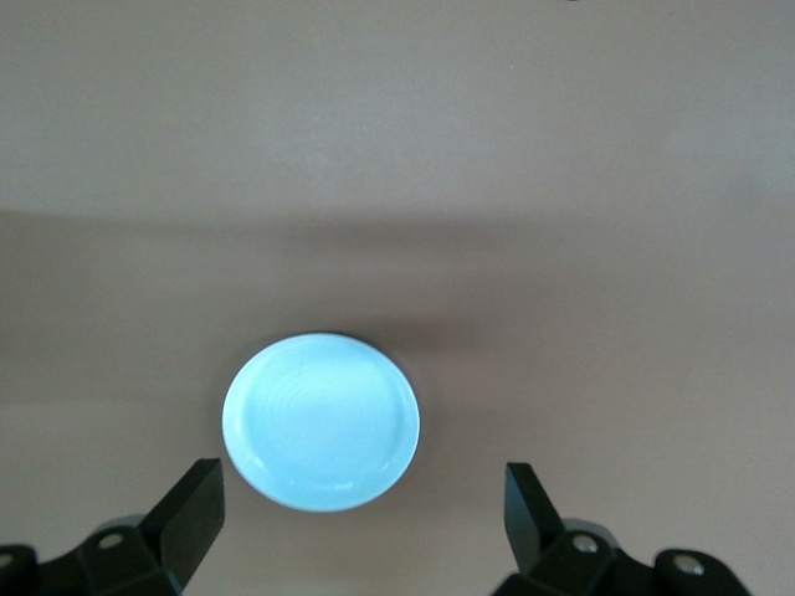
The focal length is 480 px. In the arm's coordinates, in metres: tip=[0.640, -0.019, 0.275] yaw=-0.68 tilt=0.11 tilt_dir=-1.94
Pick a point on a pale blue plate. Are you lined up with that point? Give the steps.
Pale blue plate: at (321, 422)
Going straight down, the gripper lands at: (375, 298)
Offset right in the image ≈ -0.055 m
Offset up in the image ≈ -0.120 m
Image right, in the arm's axes = (cos(yaw), sin(yaw)) = (cos(-0.68), sin(-0.68)) = (0.778, -0.629)
Image up, in the arm's axes = (-sin(yaw), cos(yaw)) = (0.629, 0.778)
Move = offset right · image right + offset up · image up = -0.055 · (0.778, -0.629) + (-0.120) · (0.629, 0.778) = (-0.118, -0.059) m
New position = tip + move = (0.640, -0.019) + (-0.118, -0.059) = (0.522, -0.078) m
Distance to move = √((-0.118)² + (-0.059)²) = 0.132 m
Lined up (within 0.02 m)? 0.132 ≥ 0.02, so no
